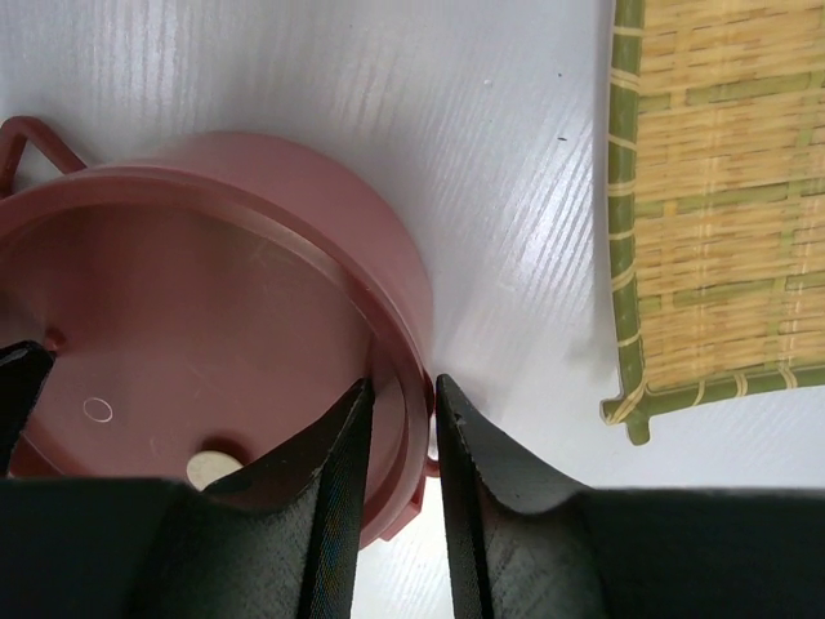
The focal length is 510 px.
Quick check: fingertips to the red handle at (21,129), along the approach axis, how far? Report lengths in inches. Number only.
3.3
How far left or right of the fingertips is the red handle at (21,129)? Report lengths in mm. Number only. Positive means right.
-136
